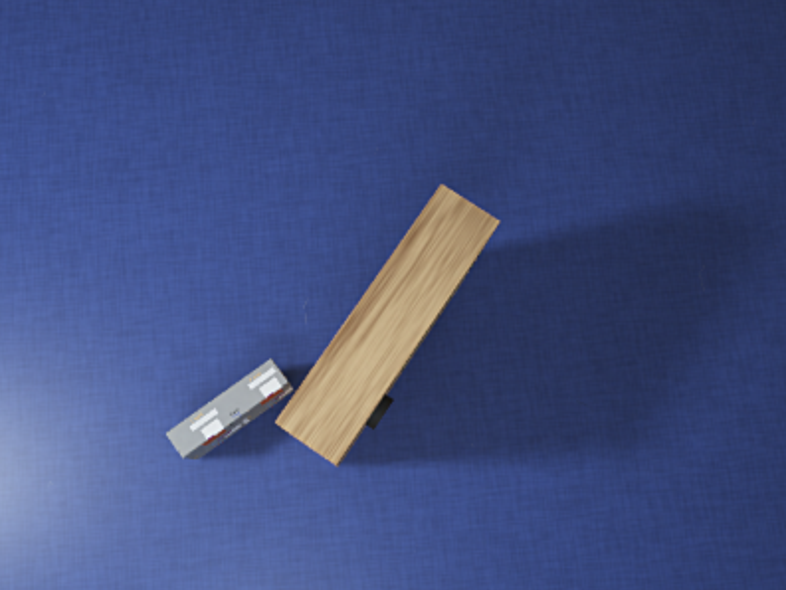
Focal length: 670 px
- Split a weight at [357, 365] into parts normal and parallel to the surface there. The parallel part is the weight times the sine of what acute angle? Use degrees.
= 0
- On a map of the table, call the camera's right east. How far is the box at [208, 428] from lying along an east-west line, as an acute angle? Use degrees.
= 37
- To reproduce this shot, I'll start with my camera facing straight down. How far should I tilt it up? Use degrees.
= 16
